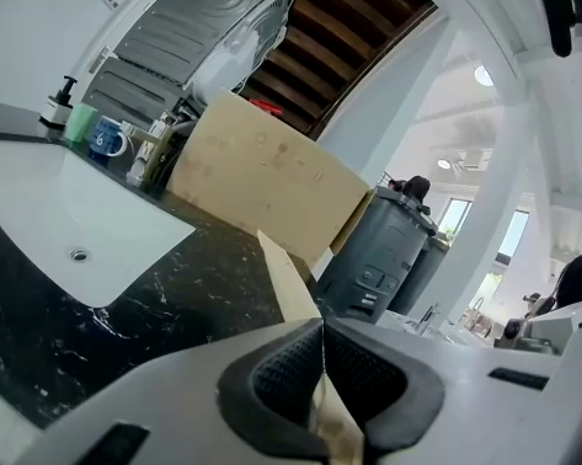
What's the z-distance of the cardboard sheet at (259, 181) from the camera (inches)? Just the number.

18.9

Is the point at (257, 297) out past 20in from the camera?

no

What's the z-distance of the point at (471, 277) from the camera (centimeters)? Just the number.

73.3

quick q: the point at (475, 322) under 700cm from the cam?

yes

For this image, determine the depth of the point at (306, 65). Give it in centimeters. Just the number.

144.8

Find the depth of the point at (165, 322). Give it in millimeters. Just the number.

139

